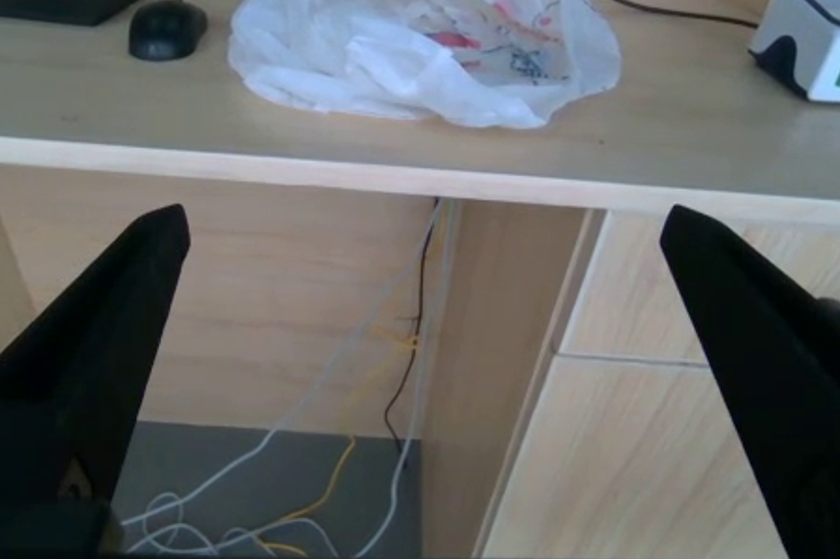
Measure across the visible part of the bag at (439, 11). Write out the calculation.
Real span: about 29.1 cm
Edges: (242, 4), (601, 18)
Span in pixels = sqrt((601 - 242)^2 + (18 - 4)^2) = 359 px
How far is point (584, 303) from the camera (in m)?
0.436
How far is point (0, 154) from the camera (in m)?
0.372
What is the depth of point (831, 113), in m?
0.486
